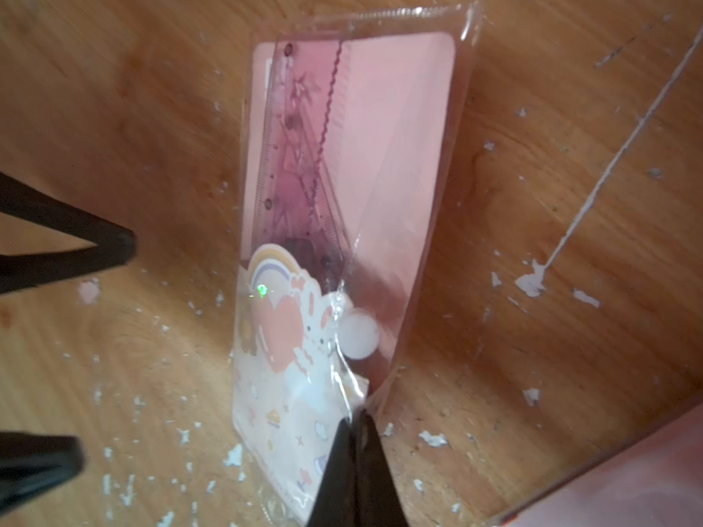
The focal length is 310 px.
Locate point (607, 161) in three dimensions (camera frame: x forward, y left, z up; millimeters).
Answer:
(124, -104, 38)

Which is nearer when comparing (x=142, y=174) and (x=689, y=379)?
(x=689, y=379)

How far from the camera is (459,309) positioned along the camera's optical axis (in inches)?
5.39

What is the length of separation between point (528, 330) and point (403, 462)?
77 mm

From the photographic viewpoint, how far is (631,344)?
12.1cm

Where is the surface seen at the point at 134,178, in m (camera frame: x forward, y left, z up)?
(0.184, 0.126, 0.046)

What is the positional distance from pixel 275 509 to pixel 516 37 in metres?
0.233

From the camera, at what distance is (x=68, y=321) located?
193mm

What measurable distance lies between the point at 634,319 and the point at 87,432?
281mm

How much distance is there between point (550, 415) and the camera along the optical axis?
5.01 inches

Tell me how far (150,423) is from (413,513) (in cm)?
14.4

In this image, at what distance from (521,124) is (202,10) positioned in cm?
18.1

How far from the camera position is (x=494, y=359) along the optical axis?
133 mm

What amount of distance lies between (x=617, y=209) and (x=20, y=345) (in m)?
0.332

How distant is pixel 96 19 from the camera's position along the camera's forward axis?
19.5 cm

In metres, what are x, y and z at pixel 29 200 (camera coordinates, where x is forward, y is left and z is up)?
(0.145, 0.147, 0.027)

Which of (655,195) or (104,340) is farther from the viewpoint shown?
(104,340)

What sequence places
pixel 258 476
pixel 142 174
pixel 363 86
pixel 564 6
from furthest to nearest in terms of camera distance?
pixel 142 174
pixel 258 476
pixel 564 6
pixel 363 86

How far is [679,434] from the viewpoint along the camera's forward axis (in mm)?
114

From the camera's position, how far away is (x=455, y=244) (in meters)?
0.138

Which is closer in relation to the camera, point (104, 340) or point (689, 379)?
point (689, 379)

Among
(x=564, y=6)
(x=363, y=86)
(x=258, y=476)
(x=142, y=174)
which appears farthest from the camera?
(x=142, y=174)

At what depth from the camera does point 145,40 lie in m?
0.185
